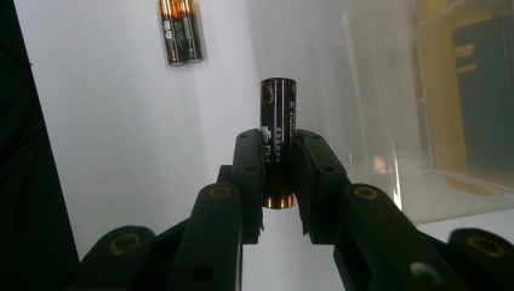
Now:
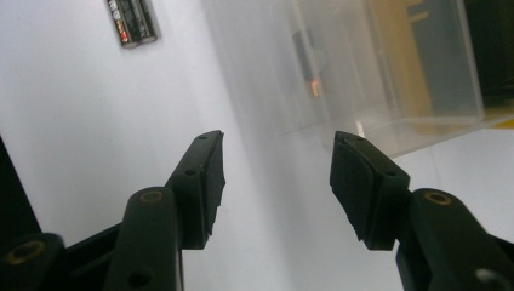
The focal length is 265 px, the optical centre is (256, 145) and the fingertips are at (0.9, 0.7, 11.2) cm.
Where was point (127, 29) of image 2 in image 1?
[177, 49]
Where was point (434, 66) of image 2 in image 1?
[476, 122]
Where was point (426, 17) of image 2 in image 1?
[474, 70]
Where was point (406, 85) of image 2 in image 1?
[444, 137]
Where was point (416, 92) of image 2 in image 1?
[453, 146]
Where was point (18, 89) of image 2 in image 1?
[70, 92]
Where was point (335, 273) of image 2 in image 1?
out of view
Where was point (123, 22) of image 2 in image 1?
[174, 42]
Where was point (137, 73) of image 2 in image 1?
[179, 90]
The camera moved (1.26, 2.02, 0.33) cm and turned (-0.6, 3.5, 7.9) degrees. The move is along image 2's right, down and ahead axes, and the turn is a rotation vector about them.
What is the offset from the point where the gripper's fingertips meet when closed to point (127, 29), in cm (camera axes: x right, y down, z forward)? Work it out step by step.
Match in image 1: (177, 49)
Lens distortion: small
Corrected for the turn = (177, 49) rotated by (0.6, -3.5, -7.9) degrees = (146, 57)
Parallax in y = 57 - 29 = 28 px
Pixels from centre = 57 - 145 = -88 px
Depth = (focal length · move down - pixels from centre · move ahead) / parallax = (265 · 2.02 - (-88) · 0.33) / 28 = (535.3 - (-29.04)) / 28 = 564.34 / 28 = 20.2 cm
Right of the camera ≈ -9.9 cm
Down from the camera ≈ -8.9 cm
Offset = (right, down, depth) - fingertips = (-9.9, -8.9, 20.2) - (0.9, 0.7, 11.2) = (-10.8, -9.6, 9.0) cm
If I closed now, would that point be between the fingertips? no
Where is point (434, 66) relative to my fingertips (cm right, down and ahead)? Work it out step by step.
Match in image 1: (476, 122)
Lens distortion: small
Corrected for the turn = (476, 122) rotated by (0.6, -3.5, -7.9) degrees = (445, 93)
Parallax in y = 93 - 66 = 27 px
Pixels from centre = 93 - 145 = -52 px
Depth = (focal length · move down - pixels from centre · move ahead) / parallax = (265 · 2.02 - (-52) · 0.33) / 27 = (535.3 - (-17.16)) / 27 = 552.46 / 27 = 20.5 cm
Right of the camera ≈ 14.0 cm
Down from the camera ≈ -6.2 cm
Offset = (right, down, depth) - fingertips = (14.0, -6.2, 20.5) - (0.9, 0.7, 11.2) = (13.1, -6.9, 9.3) cm
If I closed now, would that point be between the fingertips? no
